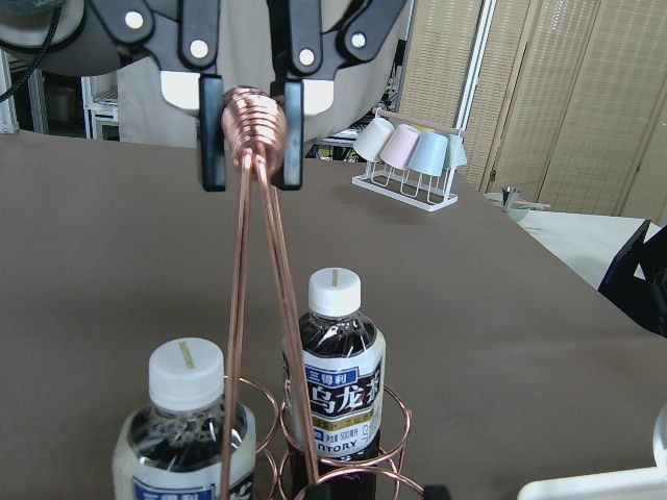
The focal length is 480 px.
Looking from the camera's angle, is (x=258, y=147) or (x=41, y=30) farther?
(x=41, y=30)

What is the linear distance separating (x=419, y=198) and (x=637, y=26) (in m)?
1.430

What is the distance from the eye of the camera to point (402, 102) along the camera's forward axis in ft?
6.034

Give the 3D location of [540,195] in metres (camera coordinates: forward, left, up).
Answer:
(2.122, -0.905, 0.234)

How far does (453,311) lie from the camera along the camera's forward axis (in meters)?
0.688

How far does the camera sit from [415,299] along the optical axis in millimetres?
708

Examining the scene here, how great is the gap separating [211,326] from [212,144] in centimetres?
45.5

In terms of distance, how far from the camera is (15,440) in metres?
0.410

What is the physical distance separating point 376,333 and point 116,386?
0.316m

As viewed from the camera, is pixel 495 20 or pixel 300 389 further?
pixel 495 20

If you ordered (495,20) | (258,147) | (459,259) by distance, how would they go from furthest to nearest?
(495,20), (459,259), (258,147)

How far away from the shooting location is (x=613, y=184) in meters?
2.134

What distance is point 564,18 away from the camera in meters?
1.712

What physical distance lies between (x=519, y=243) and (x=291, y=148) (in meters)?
0.874

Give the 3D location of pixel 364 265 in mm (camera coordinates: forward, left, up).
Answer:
(789, -48, -27)

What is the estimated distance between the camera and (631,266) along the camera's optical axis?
0.853 meters

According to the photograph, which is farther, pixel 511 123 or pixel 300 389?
pixel 511 123

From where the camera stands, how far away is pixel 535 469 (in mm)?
452

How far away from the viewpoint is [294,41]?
15.7cm

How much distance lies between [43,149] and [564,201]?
6.525ft

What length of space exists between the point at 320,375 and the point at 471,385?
0.325 m

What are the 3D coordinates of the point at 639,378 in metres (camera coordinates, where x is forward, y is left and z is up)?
(0.598, -0.379, -0.162)

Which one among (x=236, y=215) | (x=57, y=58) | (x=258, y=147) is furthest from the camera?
(x=236, y=215)
